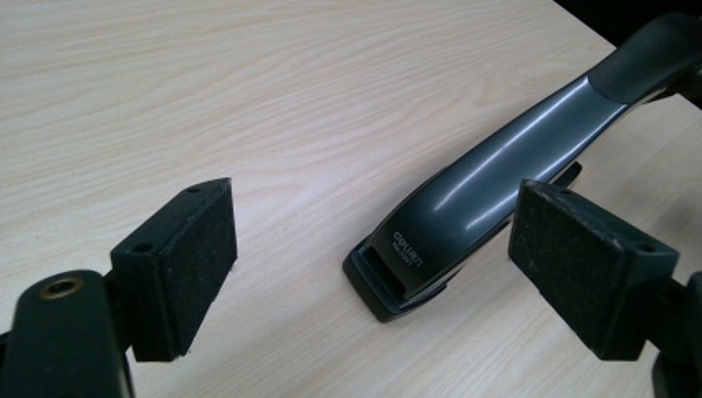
(1) Depth estimate for the spot at pixel x=361, y=241, please. I need it in cm. No need to be exact. Leave out the unit.
Solution: 21
(2) How far is the spot at pixel x=282, y=330 from me, looking through this camera in cm? No need to be exact. Leave out the unit.
Solution: 19
(3) In this picture, how far from the camera is the spot at pixel x=101, y=105 in cm? No need to be exact. Leave out the unit.
Solution: 25
(4) I'm trying to tell which is farther from the camera, the spot at pixel x=287, y=42 or the spot at pixel x=211, y=281.
Solution: spot at pixel x=287, y=42
(5) How far is the spot at pixel x=371, y=271 from where the picture was taken in cm? No need to be exact. Leave out the unit.
Solution: 21
(6) Is the camera more than 10 cm away from the spot at pixel x=134, y=218?
Solution: yep
